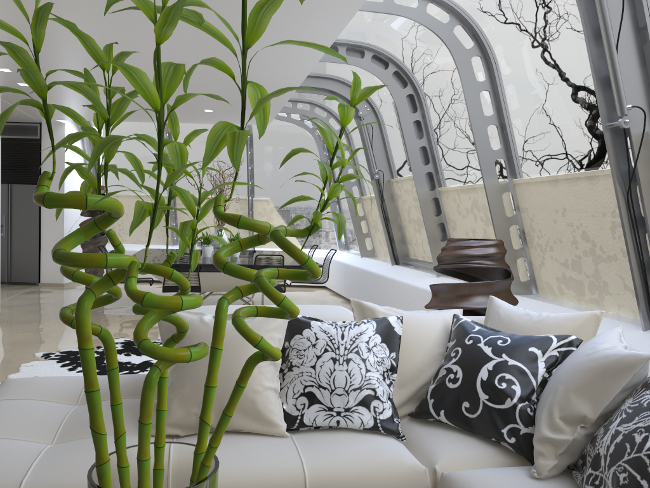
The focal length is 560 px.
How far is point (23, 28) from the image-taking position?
4.85 m

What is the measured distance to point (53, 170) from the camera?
0.81 m

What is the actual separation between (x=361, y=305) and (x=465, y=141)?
3398 mm

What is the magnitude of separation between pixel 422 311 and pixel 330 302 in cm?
634

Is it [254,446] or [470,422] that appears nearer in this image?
[254,446]

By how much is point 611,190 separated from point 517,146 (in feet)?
3.80

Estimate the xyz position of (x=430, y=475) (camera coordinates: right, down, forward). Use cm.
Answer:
(39, 85, 207)

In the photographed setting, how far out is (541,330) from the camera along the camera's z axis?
2.54 metres

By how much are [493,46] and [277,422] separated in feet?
12.3

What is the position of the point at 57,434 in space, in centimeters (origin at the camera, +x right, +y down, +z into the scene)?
(-106, 76, 224)

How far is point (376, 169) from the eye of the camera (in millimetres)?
7695

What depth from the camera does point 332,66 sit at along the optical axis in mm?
7014

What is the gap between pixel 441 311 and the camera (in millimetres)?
2850

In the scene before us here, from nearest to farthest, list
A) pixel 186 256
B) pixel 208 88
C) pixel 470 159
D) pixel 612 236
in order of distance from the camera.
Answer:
pixel 612 236 < pixel 470 159 < pixel 208 88 < pixel 186 256

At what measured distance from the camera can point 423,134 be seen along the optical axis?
6.40 m

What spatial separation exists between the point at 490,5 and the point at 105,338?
14.1ft

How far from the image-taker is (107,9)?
796mm

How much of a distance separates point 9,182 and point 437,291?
8.88 meters

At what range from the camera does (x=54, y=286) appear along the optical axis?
10.1 m

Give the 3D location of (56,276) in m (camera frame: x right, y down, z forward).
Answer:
(-4.81, 0.57, 10.08)

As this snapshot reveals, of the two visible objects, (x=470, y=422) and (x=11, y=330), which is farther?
(x=11, y=330)

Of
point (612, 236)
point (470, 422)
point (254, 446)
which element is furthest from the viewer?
point (612, 236)
